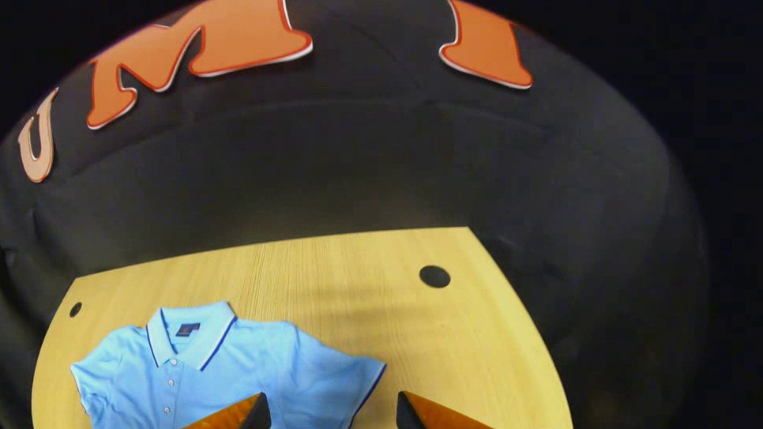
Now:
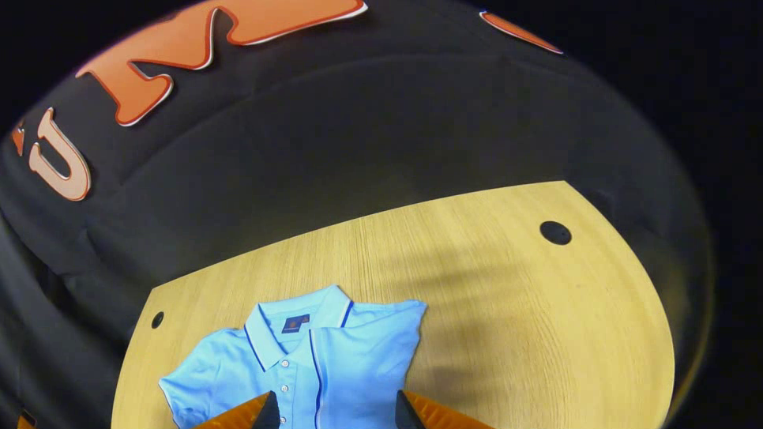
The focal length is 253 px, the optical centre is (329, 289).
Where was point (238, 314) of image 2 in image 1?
[143, 314]
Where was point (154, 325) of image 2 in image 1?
[72, 314]
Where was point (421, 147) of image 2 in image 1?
[326, 189]
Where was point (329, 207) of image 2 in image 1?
[238, 230]
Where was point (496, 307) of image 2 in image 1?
[358, 335]
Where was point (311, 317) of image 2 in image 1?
[201, 326]
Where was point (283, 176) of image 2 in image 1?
[204, 197]
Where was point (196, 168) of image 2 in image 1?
[136, 176]
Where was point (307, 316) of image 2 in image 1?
[198, 324]
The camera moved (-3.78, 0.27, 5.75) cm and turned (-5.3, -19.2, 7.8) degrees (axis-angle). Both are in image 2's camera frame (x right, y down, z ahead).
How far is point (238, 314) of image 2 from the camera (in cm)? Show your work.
In image 1: (143, 314)
Lens distortion: too large to triangulate
Depth ≈ 40.5 cm
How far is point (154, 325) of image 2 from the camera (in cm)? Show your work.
In image 1: (72, 314)
Lens distortion: too large to triangulate
Depth ≈ 51.0 cm
